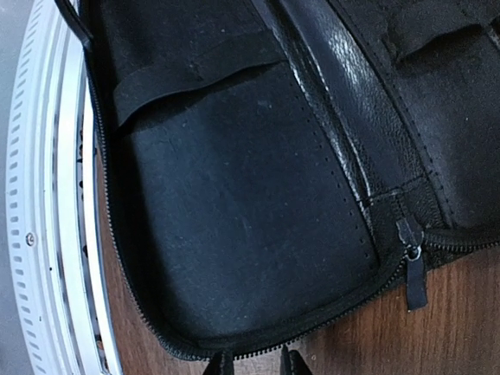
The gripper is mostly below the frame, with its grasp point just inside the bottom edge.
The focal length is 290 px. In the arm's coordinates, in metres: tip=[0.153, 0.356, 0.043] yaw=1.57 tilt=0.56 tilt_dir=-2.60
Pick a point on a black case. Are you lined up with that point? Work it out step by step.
Black case: at (305, 155)
Spot straight below the gripper: (256, 363)
Gap right in the picture ≈ 0.016 m
Gap up in the picture ≈ 0.073 m
Picture right, in the arm's axes = (cos(yaw), sin(yaw)) = (cos(1.57), sin(1.57)) = (0.001, 1.000)
Picture up, in the arm's axes = (-sin(yaw), cos(yaw)) = (-1.000, 0.001)
Move = gap right · picture right + gap up · picture up = 0.016 · (0.001, 1.000) + 0.073 · (-1.000, 0.001) = (-0.073, 0.016) m
Target = tip + move = (0.153, 0.356) + (-0.073, 0.016) = (0.080, 0.372) m
Length of the move = √((-0.073)² + 0.016²) = 0.075 m
Lined up (within 0.02 m)? 0.075 ≥ 0.02, so no
